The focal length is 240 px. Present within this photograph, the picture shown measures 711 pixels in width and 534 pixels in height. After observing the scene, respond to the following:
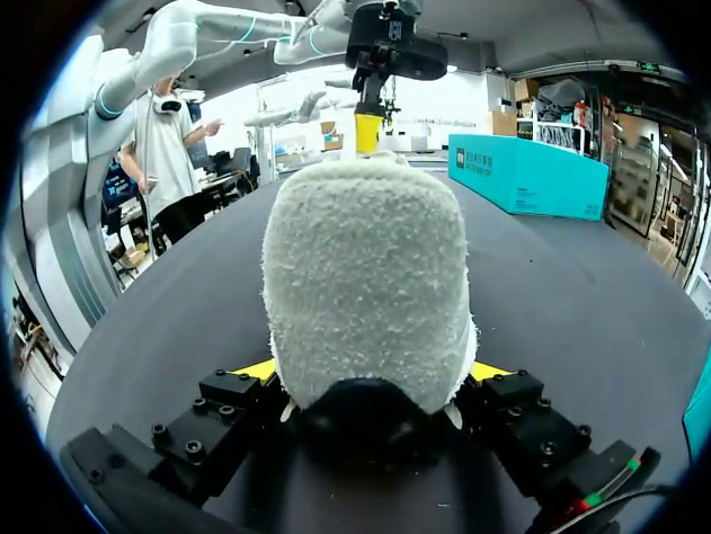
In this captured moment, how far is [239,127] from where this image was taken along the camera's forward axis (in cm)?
332.5

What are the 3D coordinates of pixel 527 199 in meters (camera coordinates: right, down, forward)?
(0.305, -0.124, 0.329)

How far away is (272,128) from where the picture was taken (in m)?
1.756

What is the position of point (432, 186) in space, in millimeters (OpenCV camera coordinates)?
(19, -21, 56)

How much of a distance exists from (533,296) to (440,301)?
173 millimetres

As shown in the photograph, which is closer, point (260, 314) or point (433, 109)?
point (260, 314)

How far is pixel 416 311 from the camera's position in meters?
0.059

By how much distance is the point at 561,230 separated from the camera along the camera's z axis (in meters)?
0.282

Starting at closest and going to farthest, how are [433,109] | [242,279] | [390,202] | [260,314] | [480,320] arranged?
[390,202] → [480,320] → [260,314] → [242,279] → [433,109]

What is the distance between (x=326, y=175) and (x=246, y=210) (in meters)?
0.535

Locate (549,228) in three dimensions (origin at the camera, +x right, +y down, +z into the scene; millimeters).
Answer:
(318, -68, 292)

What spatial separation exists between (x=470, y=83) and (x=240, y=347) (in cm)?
522.3

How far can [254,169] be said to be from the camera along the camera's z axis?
2617mm

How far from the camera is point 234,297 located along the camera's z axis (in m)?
0.211

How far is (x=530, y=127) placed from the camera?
9.168 ft

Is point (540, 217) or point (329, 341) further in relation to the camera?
point (540, 217)

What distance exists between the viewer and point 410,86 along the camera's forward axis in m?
3.338

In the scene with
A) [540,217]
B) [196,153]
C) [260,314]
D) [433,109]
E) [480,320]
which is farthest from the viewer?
[433,109]

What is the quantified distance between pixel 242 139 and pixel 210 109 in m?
1.136

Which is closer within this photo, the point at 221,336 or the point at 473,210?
the point at 221,336

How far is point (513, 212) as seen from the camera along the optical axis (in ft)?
1.130

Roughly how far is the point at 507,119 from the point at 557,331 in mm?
2861

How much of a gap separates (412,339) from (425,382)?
15 millimetres
